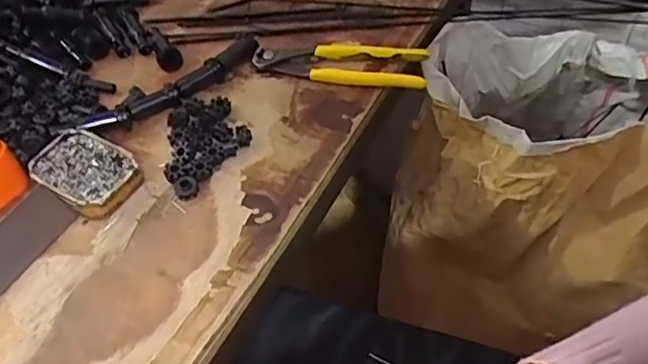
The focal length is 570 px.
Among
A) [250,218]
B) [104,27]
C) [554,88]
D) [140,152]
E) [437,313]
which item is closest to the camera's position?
[250,218]

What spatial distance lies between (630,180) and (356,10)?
0.304 meters

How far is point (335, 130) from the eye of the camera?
19.45 inches

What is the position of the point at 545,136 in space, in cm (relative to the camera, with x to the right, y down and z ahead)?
(31.1, -6.4, 80.3)

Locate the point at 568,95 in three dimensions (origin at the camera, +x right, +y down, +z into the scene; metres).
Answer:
(0.294, -0.104, 0.685)

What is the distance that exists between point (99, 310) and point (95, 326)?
0.012 m

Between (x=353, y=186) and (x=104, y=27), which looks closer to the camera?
(x=104, y=27)

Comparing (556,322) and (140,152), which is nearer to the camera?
(140,152)

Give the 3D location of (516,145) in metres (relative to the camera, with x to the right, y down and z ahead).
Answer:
(0.176, -0.033, 0.522)

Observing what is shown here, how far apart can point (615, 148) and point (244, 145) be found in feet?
1.014

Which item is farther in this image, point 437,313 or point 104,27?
point 437,313

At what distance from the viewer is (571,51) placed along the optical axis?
606mm

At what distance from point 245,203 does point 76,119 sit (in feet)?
0.589

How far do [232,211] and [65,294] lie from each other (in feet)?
0.445

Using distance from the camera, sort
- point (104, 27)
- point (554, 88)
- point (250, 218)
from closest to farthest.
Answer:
point (250, 218) < point (104, 27) < point (554, 88)

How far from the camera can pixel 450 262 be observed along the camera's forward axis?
69.6 cm

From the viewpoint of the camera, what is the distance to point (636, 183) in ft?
1.639

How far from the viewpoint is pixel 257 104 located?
1.710 feet

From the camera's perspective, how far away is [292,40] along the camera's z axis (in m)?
0.564

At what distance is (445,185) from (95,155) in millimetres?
340

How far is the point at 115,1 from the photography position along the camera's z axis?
23.70 inches

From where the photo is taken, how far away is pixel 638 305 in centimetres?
37.2

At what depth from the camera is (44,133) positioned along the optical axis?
491 millimetres
